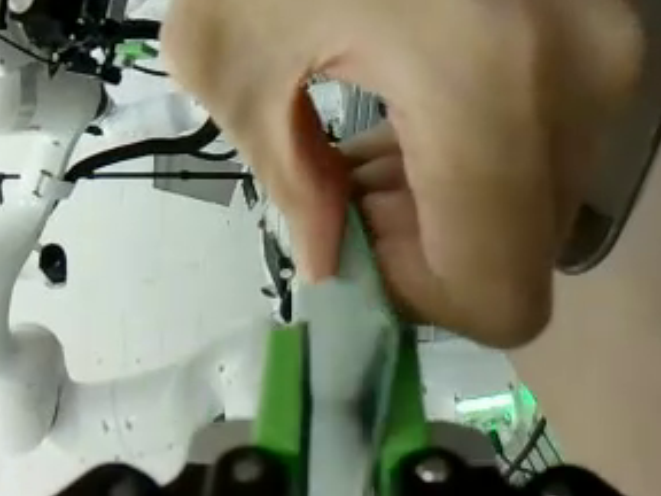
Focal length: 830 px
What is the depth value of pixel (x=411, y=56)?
149 mm or so.
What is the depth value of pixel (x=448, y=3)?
144 mm or so.
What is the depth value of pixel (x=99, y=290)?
3408 mm or so.
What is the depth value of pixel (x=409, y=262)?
169 mm or so.
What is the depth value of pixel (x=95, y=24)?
762 mm or so.
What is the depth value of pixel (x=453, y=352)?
1094 mm or so.
